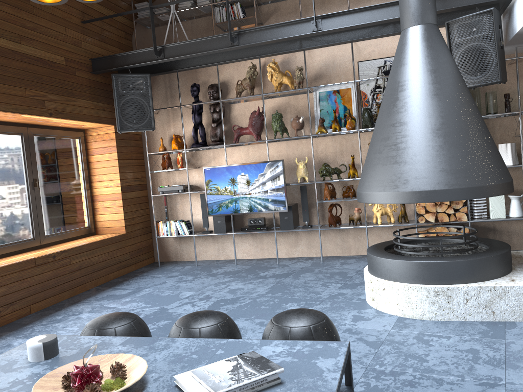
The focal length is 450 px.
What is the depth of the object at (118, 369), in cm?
172.8
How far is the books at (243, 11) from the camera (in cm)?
573.5
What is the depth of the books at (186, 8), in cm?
600.0
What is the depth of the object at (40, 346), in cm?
205.2
